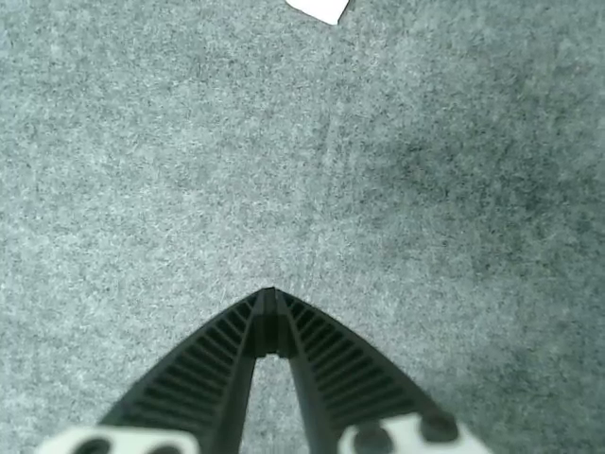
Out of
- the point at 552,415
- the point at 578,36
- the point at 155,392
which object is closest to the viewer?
the point at 155,392

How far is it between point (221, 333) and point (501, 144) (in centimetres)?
15.8

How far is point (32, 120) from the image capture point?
0.708 feet

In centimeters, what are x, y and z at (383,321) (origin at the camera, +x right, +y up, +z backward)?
(4.1, -4.6, -21.0)

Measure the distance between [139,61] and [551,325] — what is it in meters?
0.235

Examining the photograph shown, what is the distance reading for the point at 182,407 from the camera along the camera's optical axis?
80mm

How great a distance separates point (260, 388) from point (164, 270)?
78 millimetres

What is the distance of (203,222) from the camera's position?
8.41 inches

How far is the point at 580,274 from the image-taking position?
201mm

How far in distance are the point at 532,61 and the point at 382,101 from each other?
68mm

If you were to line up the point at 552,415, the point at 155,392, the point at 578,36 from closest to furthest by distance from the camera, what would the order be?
the point at 155,392
the point at 578,36
the point at 552,415

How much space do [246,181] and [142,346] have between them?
10.4 centimetres

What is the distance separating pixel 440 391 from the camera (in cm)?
21.2

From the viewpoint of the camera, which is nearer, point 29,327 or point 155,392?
point 155,392

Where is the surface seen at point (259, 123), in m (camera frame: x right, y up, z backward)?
(-0.020, 0.050, -0.205)

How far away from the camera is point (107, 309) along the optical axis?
22.5 cm

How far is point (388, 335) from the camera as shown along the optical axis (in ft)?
0.691

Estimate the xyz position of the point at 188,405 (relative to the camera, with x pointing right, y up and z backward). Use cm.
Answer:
(-2.1, -3.4, -8.1)

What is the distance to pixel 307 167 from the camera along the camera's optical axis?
20.5 cm

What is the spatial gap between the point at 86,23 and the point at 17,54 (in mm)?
40

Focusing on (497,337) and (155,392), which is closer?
(155,392)

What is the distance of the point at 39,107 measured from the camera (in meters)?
0.215
